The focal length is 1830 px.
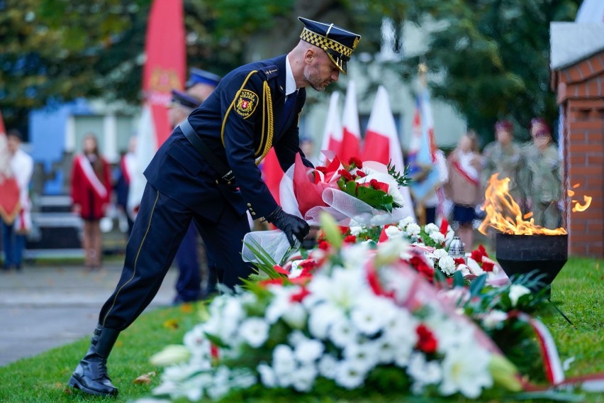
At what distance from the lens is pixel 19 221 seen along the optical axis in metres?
30.5

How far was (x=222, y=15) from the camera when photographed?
98.4ft

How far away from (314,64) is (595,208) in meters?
7.19

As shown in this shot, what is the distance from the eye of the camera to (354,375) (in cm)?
571

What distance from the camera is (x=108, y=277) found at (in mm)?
28516

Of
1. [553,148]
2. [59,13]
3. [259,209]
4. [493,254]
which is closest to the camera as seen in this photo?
[259,209]

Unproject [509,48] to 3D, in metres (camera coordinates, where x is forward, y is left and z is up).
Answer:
(43.41, -4.91, 3.62)

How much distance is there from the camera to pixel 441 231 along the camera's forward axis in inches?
458

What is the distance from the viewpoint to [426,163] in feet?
92.0

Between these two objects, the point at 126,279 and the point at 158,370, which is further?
the point at 158,370

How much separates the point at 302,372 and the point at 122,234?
29.7 meters

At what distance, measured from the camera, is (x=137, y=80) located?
4359 cm

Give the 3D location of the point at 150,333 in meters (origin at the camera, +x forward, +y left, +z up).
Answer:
(16.05, 1.33, -1.16)

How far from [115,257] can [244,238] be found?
91.2 feet

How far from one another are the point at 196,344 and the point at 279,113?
12.8 ft

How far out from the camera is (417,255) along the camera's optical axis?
314 inches

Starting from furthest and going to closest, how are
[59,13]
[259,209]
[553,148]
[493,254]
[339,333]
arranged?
1. [59,13]
2. [553,148]
3. [493,254]
4. [259,209]
5. [339,333]

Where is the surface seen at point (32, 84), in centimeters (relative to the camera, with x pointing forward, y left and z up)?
(4287, 629, 273)

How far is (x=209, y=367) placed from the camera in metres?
6.31

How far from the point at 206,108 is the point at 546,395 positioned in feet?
15.1

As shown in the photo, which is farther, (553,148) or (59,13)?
(59,13)

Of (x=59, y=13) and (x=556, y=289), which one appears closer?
(x=556, y=289)

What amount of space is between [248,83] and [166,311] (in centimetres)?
979
